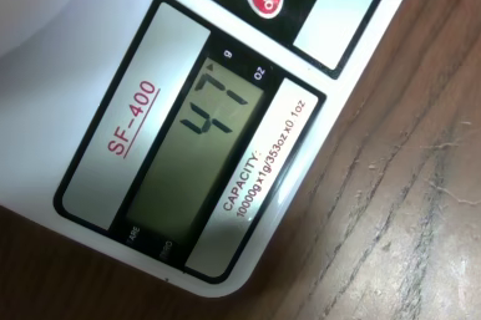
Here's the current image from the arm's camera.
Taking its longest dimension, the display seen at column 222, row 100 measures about 5.3 cm.
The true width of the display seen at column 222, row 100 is 1.9 cm.
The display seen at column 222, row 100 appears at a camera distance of 12.1 cm.
